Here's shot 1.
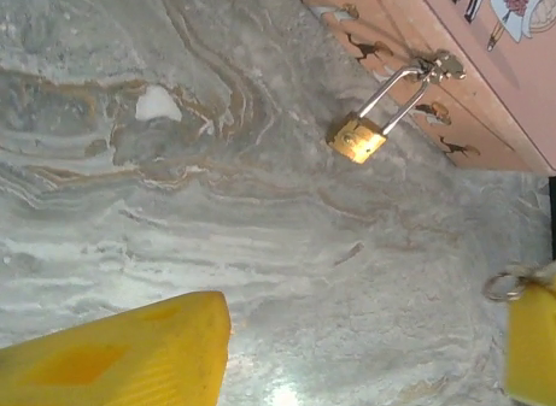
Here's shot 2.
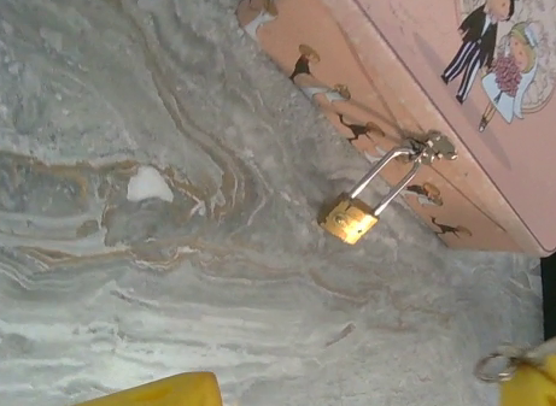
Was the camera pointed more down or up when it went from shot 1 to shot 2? Up
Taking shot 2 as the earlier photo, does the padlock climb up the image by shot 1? Yes
